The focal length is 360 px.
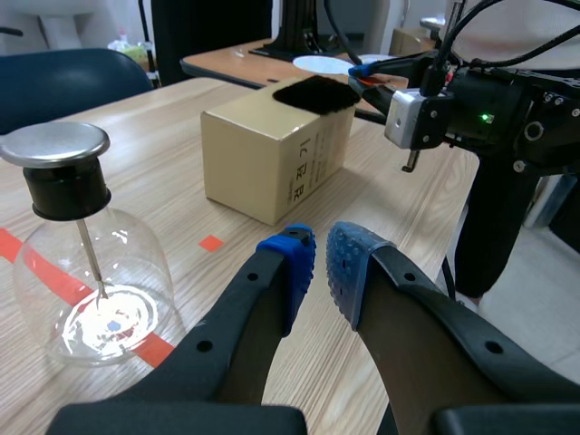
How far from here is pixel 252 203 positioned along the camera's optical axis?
14.59 inches

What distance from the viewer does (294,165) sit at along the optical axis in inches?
13.74

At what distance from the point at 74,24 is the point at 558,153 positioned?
100.65 inches

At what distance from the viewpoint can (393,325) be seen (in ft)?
0.289

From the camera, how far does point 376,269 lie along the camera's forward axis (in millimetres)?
95

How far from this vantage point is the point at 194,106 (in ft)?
2.023

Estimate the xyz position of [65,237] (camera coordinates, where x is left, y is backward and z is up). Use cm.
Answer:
(12.5, -19.4, -0.7)

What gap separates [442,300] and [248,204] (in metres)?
0.309

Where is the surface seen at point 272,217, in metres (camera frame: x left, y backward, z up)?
(0.022, -0.368, 0.007)

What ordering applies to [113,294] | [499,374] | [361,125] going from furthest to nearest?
[361,125] > [113,294] > [499,374]

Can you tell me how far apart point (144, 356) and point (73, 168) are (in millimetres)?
143

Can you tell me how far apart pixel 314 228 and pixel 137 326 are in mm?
202

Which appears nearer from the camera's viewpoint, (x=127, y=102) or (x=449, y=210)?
(x=449, y=210)

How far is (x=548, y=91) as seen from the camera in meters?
0.265

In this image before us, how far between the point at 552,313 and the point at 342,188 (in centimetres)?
113.4

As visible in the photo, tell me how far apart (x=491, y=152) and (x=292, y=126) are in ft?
0.577

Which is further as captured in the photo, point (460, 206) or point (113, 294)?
point (460, 206)

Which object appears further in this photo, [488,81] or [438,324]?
[488,81]

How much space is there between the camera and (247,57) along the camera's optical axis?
88.1 cm

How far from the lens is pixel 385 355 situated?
0.304 feet

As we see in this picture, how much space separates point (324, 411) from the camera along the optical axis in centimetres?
23.0

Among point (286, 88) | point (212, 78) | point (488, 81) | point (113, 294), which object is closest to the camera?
point (113, 294)

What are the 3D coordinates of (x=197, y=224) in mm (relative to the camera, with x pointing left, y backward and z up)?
(100, -369, 0)
